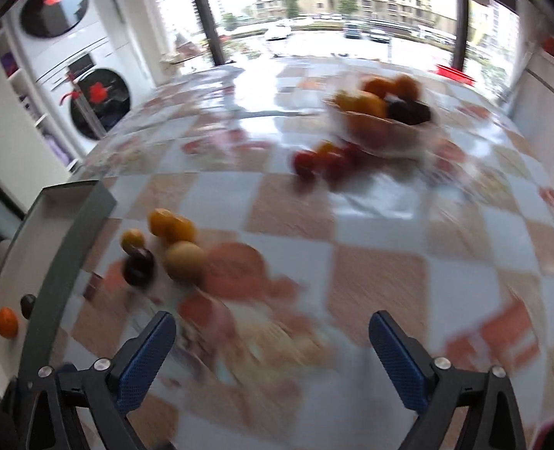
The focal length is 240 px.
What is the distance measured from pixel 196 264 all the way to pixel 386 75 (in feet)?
1.39

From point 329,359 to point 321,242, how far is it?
0.245 ft

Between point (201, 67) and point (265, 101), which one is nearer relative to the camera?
point (265, 101)

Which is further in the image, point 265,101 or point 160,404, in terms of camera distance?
point 265,101

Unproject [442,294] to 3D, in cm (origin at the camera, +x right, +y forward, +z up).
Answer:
(10.6, 12.0, -4.1)

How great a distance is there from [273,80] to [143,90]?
5.680 feet

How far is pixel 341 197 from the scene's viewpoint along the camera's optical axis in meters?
0.18

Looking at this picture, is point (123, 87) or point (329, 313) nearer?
point (329, 313)

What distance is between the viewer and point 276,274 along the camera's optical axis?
0.15 m

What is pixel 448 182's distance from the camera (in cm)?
17.2

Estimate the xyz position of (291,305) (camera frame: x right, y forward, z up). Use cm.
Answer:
(0.8, 13.3, -4.7)

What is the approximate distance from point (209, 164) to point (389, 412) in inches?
9.72

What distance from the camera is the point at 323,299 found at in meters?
0.13

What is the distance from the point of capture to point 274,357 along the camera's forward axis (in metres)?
0.12

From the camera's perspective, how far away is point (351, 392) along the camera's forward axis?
9.8 cm

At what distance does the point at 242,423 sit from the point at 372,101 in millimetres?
241

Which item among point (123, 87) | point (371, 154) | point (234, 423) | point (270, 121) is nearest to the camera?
point (234, 423)

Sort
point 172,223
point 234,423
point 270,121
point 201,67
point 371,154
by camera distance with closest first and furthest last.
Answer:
point 234,423 < point 172,223 < point 371,154 < point 270,121 < point 201,67

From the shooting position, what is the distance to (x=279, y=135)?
0.781 feet

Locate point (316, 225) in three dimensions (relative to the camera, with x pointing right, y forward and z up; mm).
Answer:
(28, 164, 0)

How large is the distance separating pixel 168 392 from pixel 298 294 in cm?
10.4

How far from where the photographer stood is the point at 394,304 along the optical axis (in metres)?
0.12

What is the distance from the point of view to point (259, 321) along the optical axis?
0.427 feet
